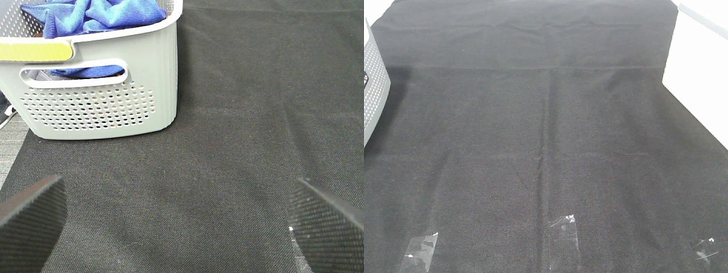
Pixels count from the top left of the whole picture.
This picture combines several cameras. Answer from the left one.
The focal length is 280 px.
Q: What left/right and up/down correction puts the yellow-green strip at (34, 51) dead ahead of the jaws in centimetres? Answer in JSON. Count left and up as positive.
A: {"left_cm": 14.7, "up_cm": 3.9}
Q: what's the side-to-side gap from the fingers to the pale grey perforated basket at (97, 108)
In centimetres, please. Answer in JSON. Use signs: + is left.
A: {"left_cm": 11.0}
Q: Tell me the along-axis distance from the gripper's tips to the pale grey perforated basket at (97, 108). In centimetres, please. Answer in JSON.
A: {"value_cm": 26.6}
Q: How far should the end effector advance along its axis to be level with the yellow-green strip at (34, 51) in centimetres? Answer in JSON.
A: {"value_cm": 19.9}
